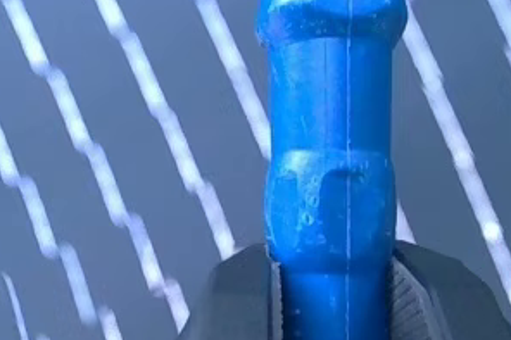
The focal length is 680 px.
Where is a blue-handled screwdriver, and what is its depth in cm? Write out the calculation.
Position in the image: (330, 113)
Endpoints: (264, 210), (393, 214)
Size in pixels = sqrt((393 - 264)^2 + (214 - 210)^2) = 129 px
Real size: about 1.8 cm
Distance from the camera = focal length * real size / size in pixels = 680 * 1.8 / 129 = 9.5 cm
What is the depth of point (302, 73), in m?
0.09
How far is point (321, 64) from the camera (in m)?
0.09
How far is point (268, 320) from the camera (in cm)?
7.5
